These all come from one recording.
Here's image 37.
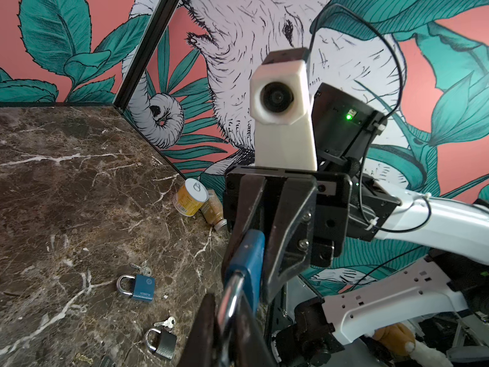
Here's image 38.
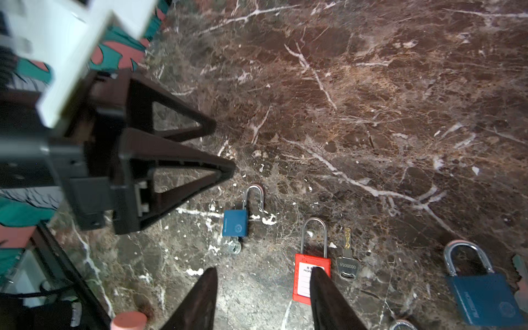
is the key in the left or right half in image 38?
Right.
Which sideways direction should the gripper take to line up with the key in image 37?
Left.
